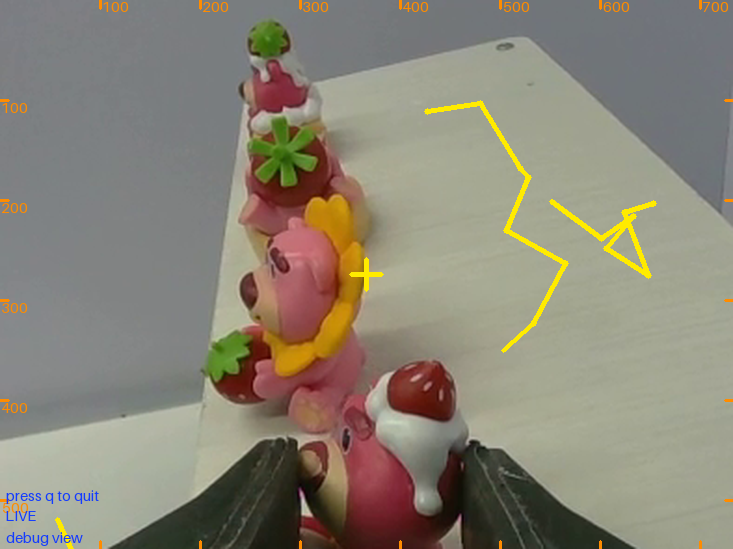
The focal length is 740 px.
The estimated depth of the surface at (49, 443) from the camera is 0.791 metres.
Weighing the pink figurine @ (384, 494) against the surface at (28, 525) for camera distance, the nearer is the pink figurine @ (384, 494).
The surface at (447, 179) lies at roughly 0.328 metres from the camera.
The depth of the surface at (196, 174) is 0.694 metres.
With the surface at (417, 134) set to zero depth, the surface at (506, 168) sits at -0.058 metres.
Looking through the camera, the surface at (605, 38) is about 0.632 metres away.
